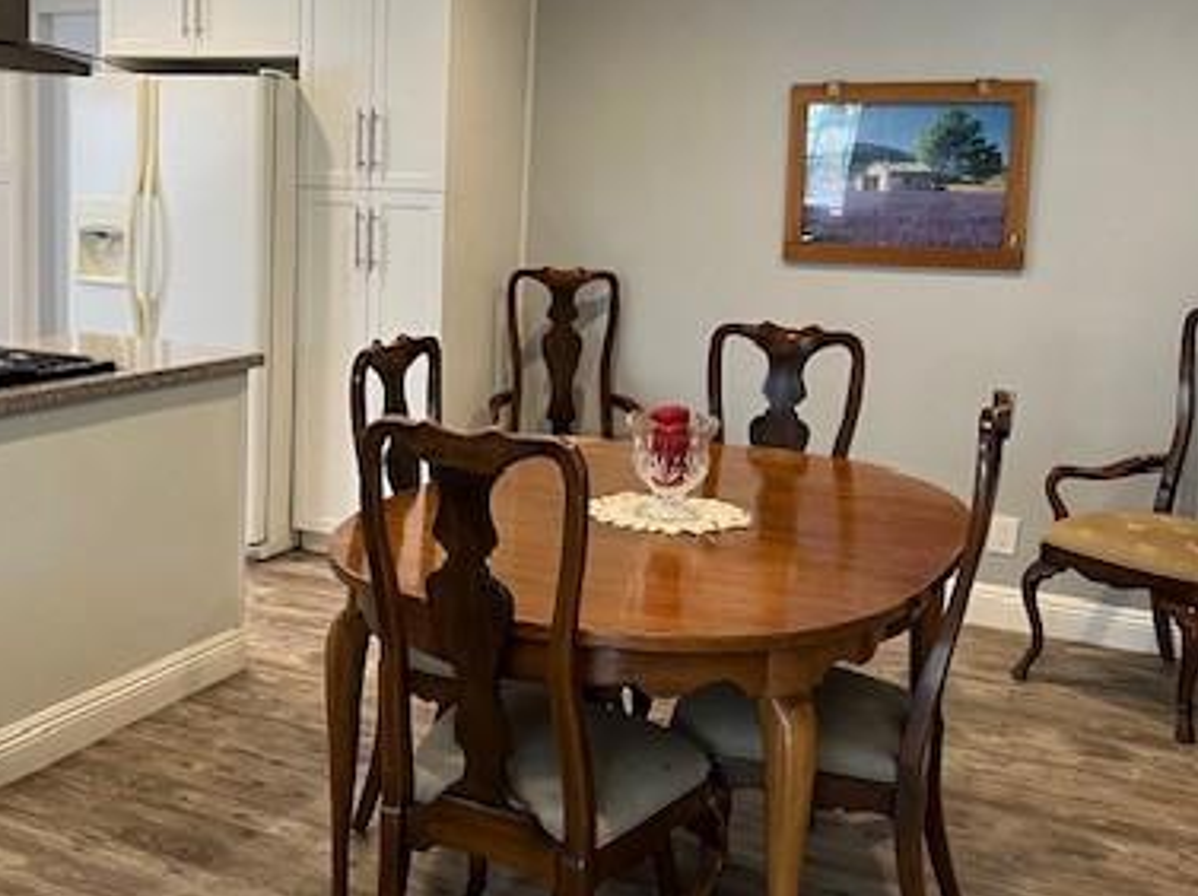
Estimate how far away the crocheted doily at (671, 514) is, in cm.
288.5
